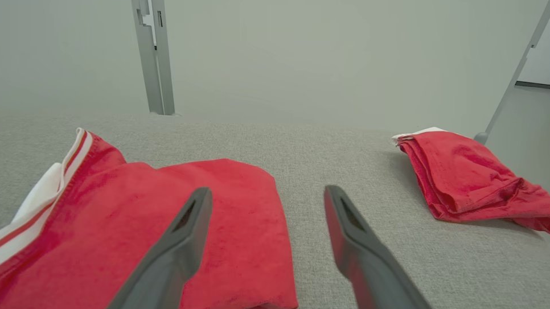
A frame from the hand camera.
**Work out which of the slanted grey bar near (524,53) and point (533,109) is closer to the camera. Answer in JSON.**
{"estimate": "slanted grey bar near (524,53)"}

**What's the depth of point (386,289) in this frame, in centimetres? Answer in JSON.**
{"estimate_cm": 6.6}

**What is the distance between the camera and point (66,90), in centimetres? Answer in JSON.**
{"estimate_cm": 77.0}

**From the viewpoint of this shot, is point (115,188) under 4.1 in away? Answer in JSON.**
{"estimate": false}

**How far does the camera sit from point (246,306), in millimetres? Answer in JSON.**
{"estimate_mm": 173}

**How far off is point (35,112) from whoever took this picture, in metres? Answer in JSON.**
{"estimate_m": 0.440}

